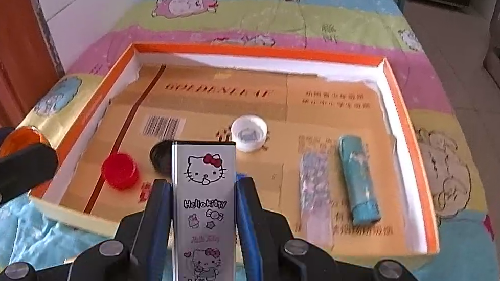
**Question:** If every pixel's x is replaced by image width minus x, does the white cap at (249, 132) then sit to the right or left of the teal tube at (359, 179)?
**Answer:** right

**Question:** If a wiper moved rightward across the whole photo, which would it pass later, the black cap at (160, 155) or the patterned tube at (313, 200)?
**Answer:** the patterned tube

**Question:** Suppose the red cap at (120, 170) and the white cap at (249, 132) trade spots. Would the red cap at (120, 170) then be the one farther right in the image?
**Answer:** yes

